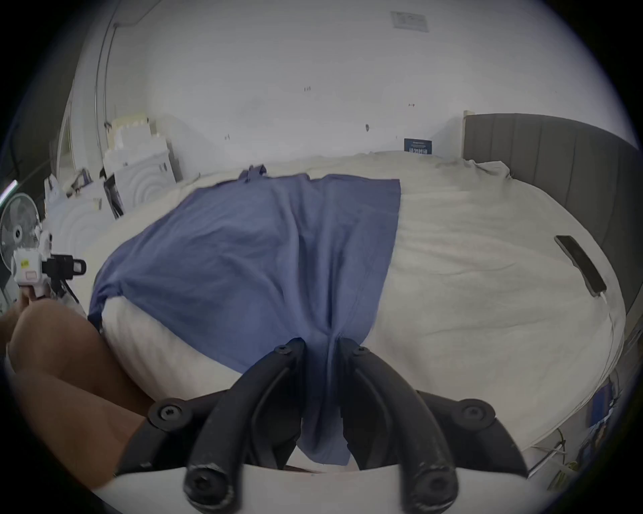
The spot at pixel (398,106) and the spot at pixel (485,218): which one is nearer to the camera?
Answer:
the spot at pixel (485,218)
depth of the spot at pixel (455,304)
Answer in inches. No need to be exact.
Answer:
about 6 inches
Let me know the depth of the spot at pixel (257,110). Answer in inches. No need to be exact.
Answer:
about 38 inches
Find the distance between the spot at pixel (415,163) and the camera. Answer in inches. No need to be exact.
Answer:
about 24 inches
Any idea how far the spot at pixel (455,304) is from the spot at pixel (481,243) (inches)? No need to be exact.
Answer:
about 5 inches
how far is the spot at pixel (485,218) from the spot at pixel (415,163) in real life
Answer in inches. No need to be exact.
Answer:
about 18 inches
